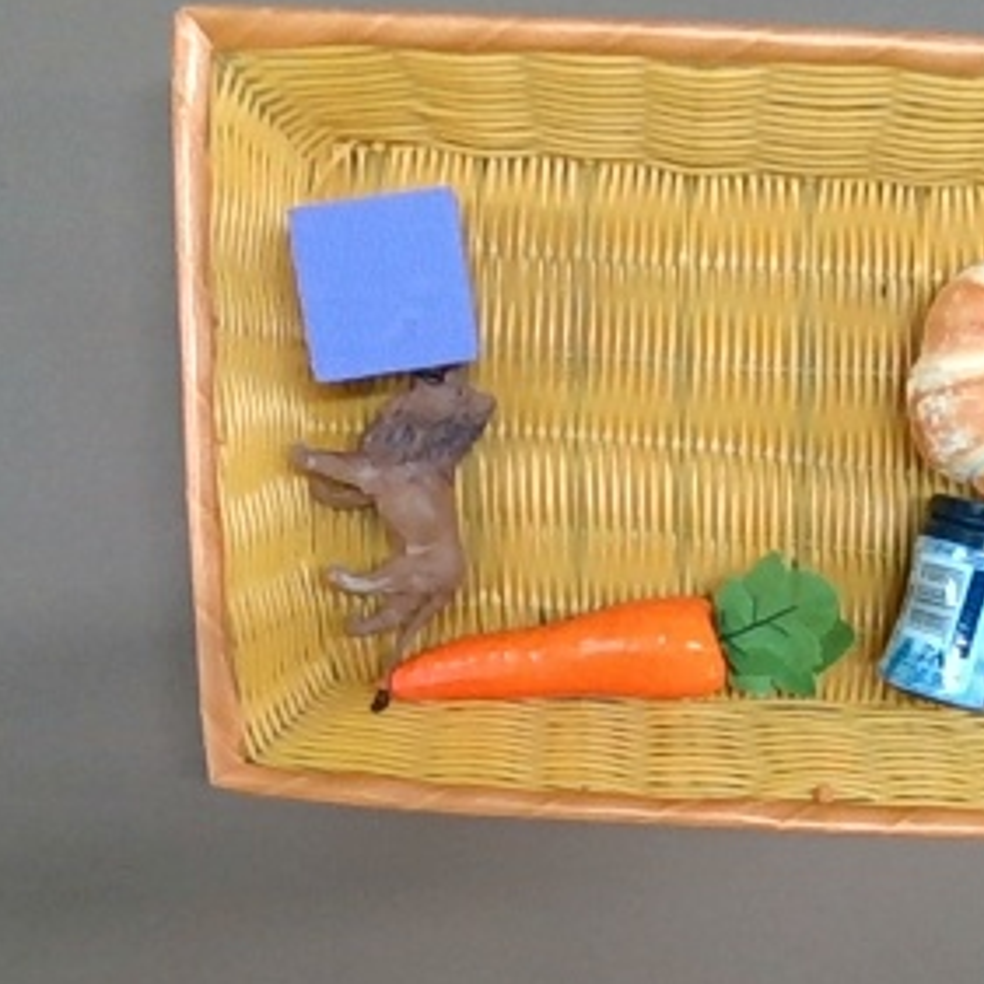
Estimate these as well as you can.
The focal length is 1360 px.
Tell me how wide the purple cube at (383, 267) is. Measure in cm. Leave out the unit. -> 6
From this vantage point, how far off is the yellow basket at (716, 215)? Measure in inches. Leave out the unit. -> 21
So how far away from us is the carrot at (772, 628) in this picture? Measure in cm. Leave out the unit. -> 53
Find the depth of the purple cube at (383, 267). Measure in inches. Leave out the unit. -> 19
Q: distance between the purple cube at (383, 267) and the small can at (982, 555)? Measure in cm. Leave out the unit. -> 25
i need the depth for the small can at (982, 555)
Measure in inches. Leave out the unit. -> 20
